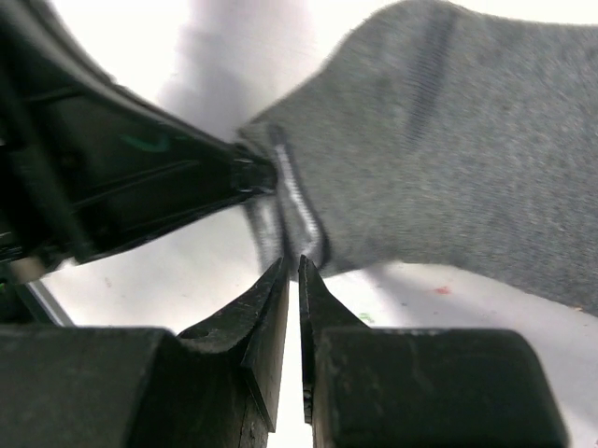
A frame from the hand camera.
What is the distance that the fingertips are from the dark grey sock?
About 77 mm.
